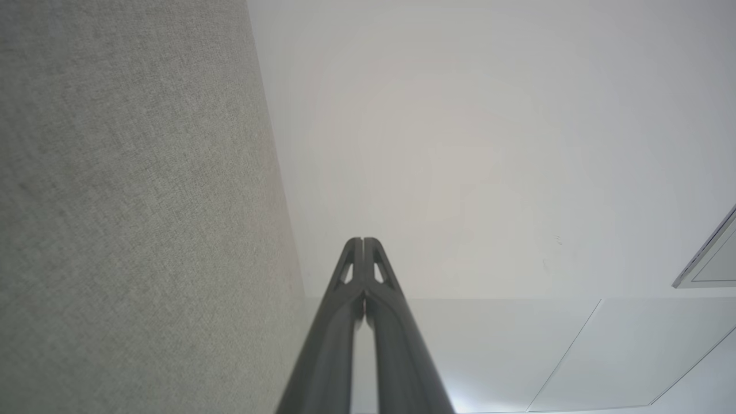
Looking at this photo, what's the depth of point [152, 348]?
A: 16.1cm
B: 32.7cm
A: 16.1cm
how far apart point [107, 302] and point [152, 345]
A: 4.4cm
B: 2.5cm
A: 4.4cm
Okay, point [62, 175] versus point [255, 163]: which one's closer to the camera?
A: point [255, 163]
B: point [62, 175]
B: point [62, 175]
How far does point [225, 312] lie from the point of view of this shot?
A: 11.6cm
B: 49.1cm
C: 23.8cm
C: 23.8cm
Can you tell how far point [161, 51] is from the camera?
A: 17.6cm
B: 32.5cm
A: 17.6cm
